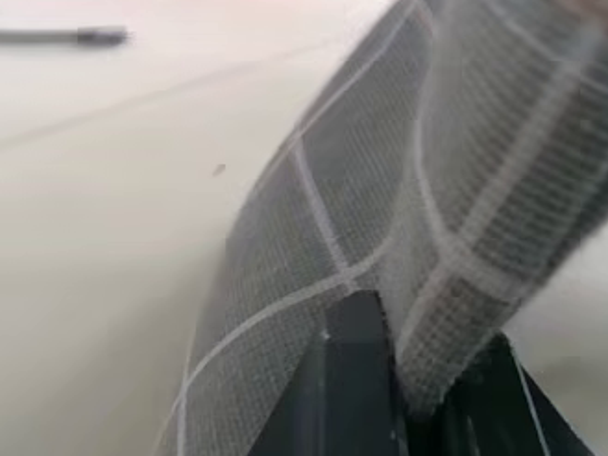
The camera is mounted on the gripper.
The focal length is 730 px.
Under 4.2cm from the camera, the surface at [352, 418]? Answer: no
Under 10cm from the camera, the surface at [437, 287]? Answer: yes
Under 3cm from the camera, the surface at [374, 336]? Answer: no
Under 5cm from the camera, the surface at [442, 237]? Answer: no
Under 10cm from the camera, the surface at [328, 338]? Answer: yes
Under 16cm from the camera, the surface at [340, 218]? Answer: yes
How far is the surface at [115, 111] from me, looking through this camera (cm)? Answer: It's 35.3cm away.
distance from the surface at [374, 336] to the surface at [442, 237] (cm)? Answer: Close to 1.2cm.
